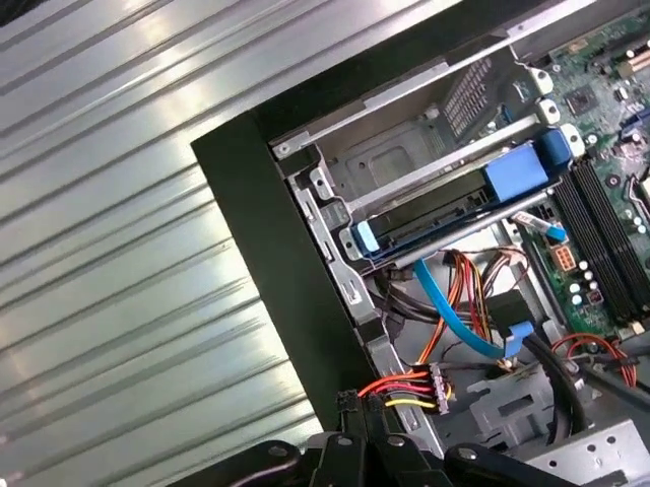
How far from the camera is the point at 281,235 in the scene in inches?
7.82

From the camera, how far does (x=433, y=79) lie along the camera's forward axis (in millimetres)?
198

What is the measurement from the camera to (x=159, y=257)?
387mm

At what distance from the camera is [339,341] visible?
19.6 cm

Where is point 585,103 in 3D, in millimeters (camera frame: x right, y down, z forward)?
(219, -121, 333)

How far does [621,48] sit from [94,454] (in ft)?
1.976

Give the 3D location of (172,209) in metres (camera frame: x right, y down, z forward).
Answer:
(-0.147, -0.038, 0.386)

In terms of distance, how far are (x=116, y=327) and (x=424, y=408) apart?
31.8cm

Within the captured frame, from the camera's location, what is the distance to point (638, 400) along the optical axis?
25.1 centimetres

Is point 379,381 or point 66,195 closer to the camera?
point 379,381

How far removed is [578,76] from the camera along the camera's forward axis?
1.095 ft

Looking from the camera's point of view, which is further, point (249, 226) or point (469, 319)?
point (469, 319)

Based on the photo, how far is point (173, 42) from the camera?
383 mm

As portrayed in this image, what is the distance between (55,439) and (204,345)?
0.602ft

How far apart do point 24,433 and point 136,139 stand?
1.036ft

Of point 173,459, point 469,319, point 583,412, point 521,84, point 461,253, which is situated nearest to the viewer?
point 521,84

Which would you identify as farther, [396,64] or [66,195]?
[66,195]

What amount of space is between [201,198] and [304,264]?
0.222 m

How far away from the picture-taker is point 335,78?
195 millimetres

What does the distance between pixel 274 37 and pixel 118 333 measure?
32.2 cm

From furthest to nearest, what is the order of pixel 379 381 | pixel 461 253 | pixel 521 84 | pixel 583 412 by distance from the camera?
pixel 461 253 → pixel 583 412 → pixel 521 84 → pixel 379 381

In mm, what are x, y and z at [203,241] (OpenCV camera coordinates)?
(-116, -6, 383)

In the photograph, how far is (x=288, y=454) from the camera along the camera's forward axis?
0.106 meters
